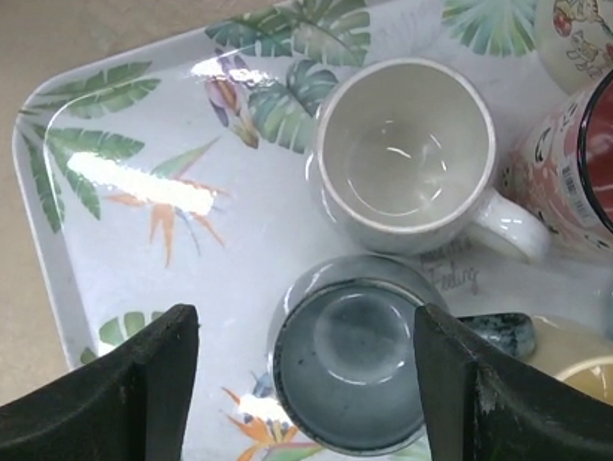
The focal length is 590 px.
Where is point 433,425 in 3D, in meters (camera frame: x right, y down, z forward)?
(0.027, 0.042, 0.125)

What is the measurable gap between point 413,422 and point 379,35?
219 mm

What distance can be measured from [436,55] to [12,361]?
12.75 inches

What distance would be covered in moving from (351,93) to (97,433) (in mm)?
211

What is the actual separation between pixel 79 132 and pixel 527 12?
277mm

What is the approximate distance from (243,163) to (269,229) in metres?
0.042

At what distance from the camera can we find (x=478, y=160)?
0.267m

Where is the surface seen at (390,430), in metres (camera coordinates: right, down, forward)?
(0.040, 0.095, 0.274)

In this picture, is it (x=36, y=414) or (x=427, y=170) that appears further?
(x=427, y=170)

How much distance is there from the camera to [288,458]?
349 mm

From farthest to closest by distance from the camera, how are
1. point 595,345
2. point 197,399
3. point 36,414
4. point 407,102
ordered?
point 197,399
point 407,102
point 595,345
point 36,414

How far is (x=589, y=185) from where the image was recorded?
0.220 metres

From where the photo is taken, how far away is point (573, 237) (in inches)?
10.21

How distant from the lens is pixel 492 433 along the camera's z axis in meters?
0.085

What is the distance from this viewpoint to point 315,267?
1.134 ft

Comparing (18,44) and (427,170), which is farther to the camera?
(18,44)

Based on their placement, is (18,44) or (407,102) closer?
(407,102)

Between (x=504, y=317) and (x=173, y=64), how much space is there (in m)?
0.239

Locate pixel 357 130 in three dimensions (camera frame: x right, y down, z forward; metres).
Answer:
(0.028, -0.055, 0.327)

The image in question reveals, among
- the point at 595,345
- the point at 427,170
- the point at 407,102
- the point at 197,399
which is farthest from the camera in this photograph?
the point at 197,399

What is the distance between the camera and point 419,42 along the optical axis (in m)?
0.345

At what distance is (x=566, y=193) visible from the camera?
0.780 ft

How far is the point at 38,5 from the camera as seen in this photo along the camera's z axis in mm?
372
